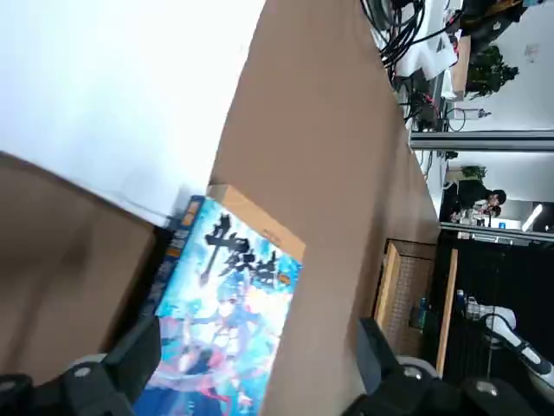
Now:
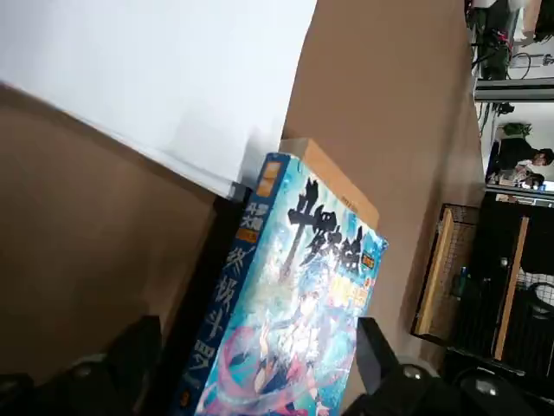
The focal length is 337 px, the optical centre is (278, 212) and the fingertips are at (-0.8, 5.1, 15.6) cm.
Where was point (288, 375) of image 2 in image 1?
[210, 363]
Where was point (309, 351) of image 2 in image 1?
[229, 346]
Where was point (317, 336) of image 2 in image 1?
[236, 335]
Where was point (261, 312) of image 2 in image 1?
[184, 308]
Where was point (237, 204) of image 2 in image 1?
[170, 231]
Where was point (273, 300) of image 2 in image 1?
[195, 300]
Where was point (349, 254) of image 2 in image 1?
[264, 271]
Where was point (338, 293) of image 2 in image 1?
[254, 302]
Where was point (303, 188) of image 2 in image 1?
[217, 220]
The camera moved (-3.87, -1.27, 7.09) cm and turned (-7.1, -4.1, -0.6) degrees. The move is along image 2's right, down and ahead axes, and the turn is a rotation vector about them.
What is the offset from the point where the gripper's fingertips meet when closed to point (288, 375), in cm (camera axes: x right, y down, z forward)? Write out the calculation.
Same point in image 1: (210, 363)
Lens distortion: small
Without the rotation = (210, 363) rotated by (7.1, 4.1, 0.6) degrees = (236, 313)
Parallax in y = 313 − 375 = -62 px
Pixels from centre = 313 − 212 = 101 px
Depth = (focal length × move down − pixels from centre × move ahead) ÷ parallax = (337 × (-1.27) − 101 × 7.09) ÷ (-62) = (-427.99 − 716.09) ÷ (-62) = -1144.08 ÷ (-62) = 18.5 cm
Right of the camera = (x − centre x) × depth ÷ focal length = (288 − 278) × 18.5 ÷ 337 = 0.5 cm
Down from the camera = (y − centre y) × depth ÷ focal length = (375 − 212) × 18.5 ÷ 337 = 8.9 cm
From the fingertips = (right, down, depth) − fingertips = (0.5, 8.9, 18.5) − (-0.8, 5.1, 15.6) = (1.3, 3.8, 2.9) cm
Between the fingers? no
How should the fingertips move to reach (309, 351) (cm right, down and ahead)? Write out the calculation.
Same point in image 1: (229, 346)
Lens distortion: small
Without the rotation = (229, 346) rotated by (7.1, 4.1, 0.6) degrees = (254, 298)
Parallax in x = 254 − 309 = -55 px
Pixels from centre = 254 − 278 = -24 px
Depth = (focal length × move right − pixels from centre × move ahead) ÷ parallax = (337 × (-3.87) − (-24) × 7.09) ÷ (-55) = (-1304.19 − (-170.16)) ÷ (-55) = -1134.03 ÷ (-55) = 20.6 cm
Right of the camera = (x − centre x) × depth ÷ focal length = (309 − 278) × 20.6 ÷ 337 = 1.9 cm
Down from the camera = (y − centre y) × depth ÷ focal length = (351 − 212) × 20.6 ÷ 337 = 8.5 cm
From the fingertips = (right, down, depth) − fingertips = (1.9, 8.5, 20.6) − (-0.8, 5.1, 15.6) = (2.7, 3.4, 5.0) cm
Between the fingers? no
